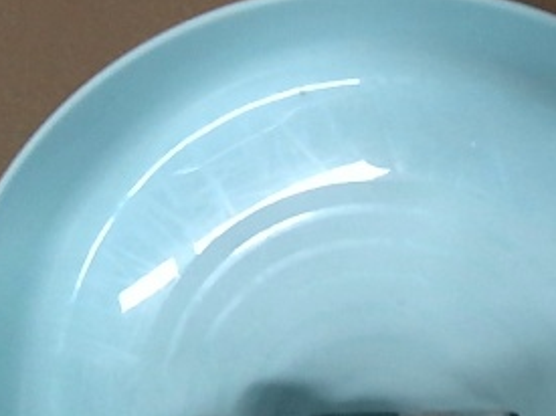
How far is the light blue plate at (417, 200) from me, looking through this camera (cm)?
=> 15.4
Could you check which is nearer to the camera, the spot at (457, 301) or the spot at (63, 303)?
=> spot at (457, 301)
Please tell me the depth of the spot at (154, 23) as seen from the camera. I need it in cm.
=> 17.4
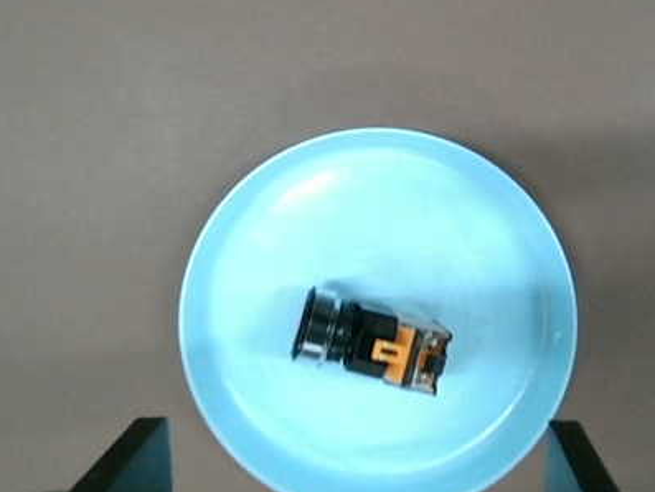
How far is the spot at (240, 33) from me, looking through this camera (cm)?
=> 30.7
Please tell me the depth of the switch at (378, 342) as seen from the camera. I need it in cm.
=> 28.0
